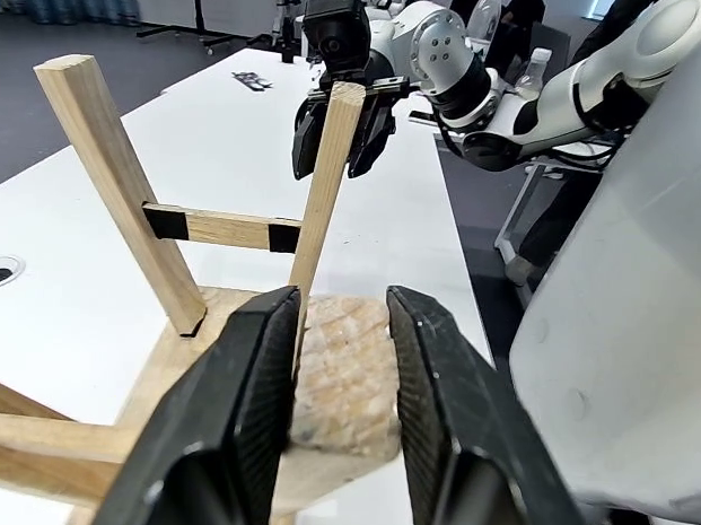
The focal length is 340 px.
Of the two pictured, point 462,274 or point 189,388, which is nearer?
point 189,388

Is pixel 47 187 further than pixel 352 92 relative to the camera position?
Yes

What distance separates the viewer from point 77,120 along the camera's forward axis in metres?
0.178

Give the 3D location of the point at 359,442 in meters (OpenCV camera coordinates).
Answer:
(0.002, 0.040, 0.074)

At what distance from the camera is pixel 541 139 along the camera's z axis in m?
0.359

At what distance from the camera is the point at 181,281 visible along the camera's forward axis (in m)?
0.287

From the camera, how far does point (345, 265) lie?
463mm

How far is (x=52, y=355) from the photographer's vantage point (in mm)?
307

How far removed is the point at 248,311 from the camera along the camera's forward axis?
7.6 cm

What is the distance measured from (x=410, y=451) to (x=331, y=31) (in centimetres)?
26.4

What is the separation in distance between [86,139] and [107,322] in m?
0.226

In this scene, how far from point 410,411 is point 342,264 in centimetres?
39.6

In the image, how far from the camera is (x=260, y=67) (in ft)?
4.073

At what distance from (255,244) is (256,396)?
18.2cm

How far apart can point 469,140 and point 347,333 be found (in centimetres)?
36.9

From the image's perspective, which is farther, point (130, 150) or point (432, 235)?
point (432, 235)

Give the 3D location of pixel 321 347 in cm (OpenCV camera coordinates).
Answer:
(-0.8, 2.2, 8.8)

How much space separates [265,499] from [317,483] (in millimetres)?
37

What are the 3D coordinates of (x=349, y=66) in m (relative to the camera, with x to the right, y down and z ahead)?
(-0.001, -0.146, 0.264)

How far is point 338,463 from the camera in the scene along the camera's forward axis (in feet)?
0.258

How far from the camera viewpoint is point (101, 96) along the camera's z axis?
18.7 cm

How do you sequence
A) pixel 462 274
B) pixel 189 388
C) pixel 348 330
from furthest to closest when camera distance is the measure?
pixel 462 274, pixel 348 330, pixel 189 388

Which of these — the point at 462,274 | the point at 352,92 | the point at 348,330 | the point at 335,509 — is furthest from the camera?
the point at 462,274
